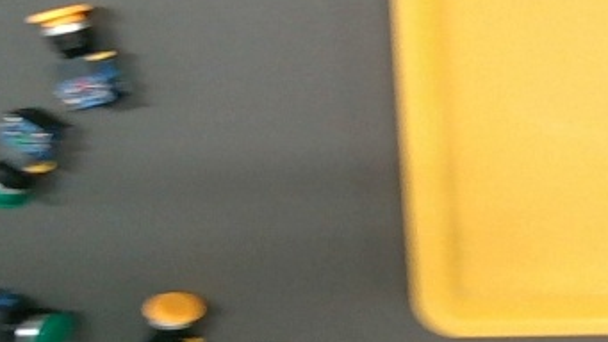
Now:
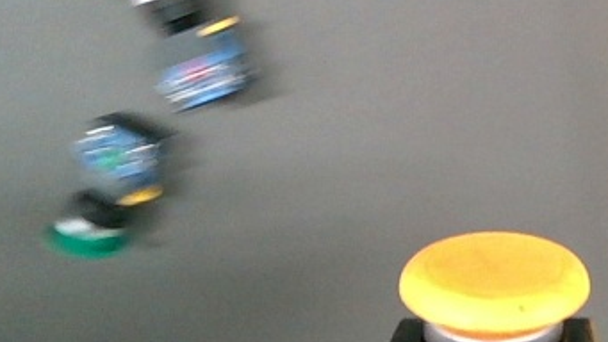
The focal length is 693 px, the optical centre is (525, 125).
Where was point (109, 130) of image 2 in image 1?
[19, 120]
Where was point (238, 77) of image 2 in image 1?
[112, 92]
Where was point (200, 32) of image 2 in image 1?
[89, 59]
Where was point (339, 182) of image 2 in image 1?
[183, 172]
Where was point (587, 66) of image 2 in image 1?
[359, 108]
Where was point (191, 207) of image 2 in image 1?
[78, 179]
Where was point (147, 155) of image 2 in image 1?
[45, 140]
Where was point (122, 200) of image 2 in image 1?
[26, 168]
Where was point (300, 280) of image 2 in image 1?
[152, 239]
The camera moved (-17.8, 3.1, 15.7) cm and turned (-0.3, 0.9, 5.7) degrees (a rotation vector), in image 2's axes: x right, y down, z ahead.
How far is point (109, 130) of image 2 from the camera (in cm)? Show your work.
Match in image 1: (19, 120)
Lens distortion: too large to triangulate
Estimated depth ≈ 37.3 cm
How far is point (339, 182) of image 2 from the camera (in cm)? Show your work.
Match in image 1: (183, 172)
Lens distortion: small
With the camera's turn undone = (183, 172) rotated by (0.3, -0.9, -5.7) degrees = (176, 203)
Disparity in x = 176 - 339 = -163 px
Pixels from centre = 176 - 525 = -349 px
Depth = (focal length × move right - pixels from centre × move ahead) / disparity = (693 × (-17.8) - (-349) × 15.7) / (-163) = (-12335.4 - (-5479.3)) / (-163) = -6856.1 / (-163) = 42.1 cm
